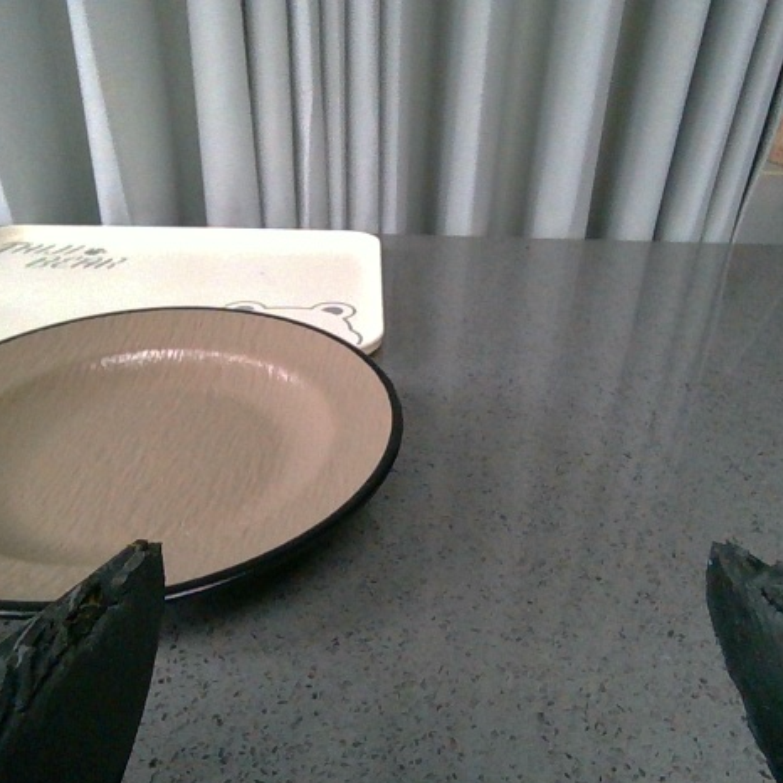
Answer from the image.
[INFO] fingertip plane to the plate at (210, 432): 20.5 cm
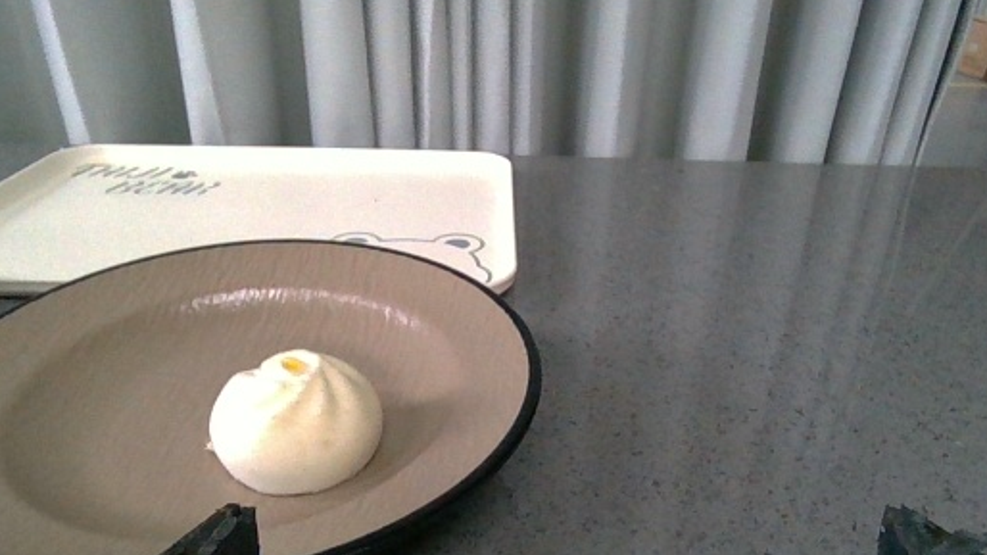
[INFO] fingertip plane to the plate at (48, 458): 13.8 cm
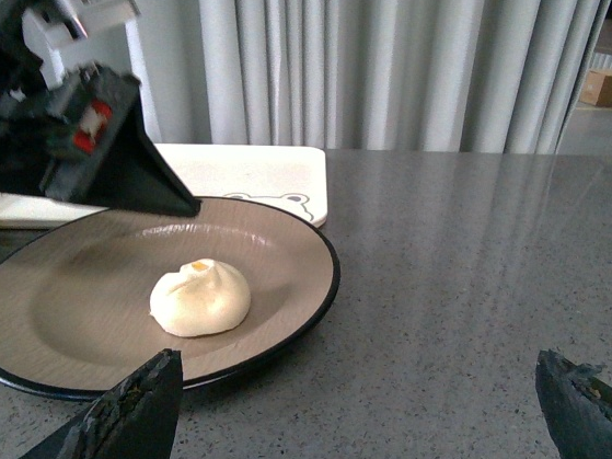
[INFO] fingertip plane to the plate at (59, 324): 13.5 cm
